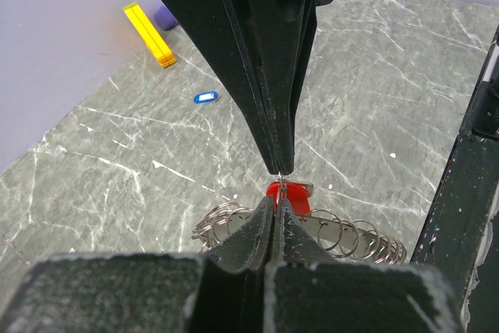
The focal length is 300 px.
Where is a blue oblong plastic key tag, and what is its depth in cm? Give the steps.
Location: (210, 96)
Endpoints: (194, 98), (219, 95)
Span in the image = sqrt((219 - 194)^2 + (98 - 95)^2) = 25 px
Physical span ≈ 4.9 cm
Depth = focal length * physical span / span in the image = 300 * 4.9 / 25 = 58.8 cm
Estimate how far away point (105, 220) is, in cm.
46.6
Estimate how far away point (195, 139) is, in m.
0.528
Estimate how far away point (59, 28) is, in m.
0.564
